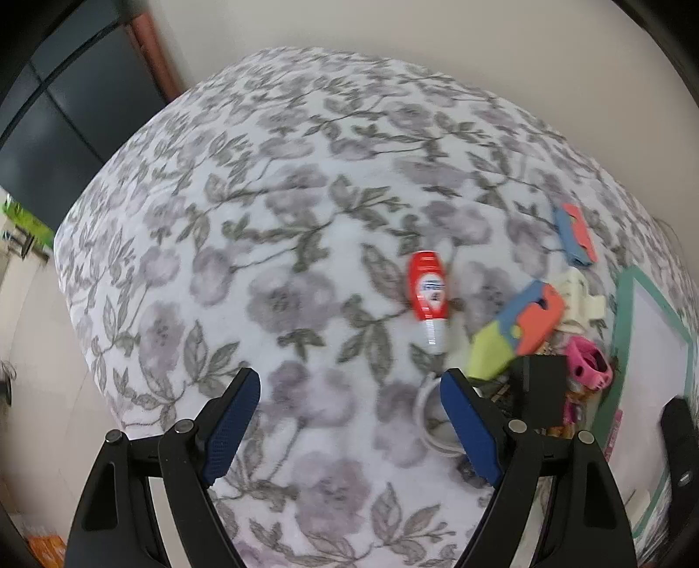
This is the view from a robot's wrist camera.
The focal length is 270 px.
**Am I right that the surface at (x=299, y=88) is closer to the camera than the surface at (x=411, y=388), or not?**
no

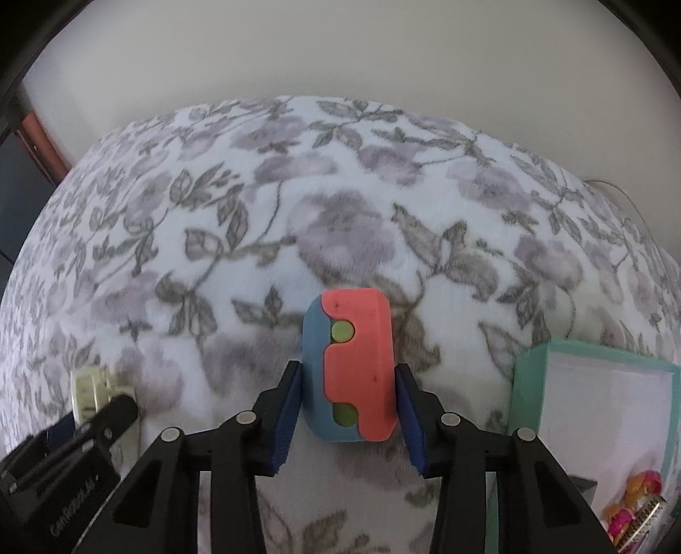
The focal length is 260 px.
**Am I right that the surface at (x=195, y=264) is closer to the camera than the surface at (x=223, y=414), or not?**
no

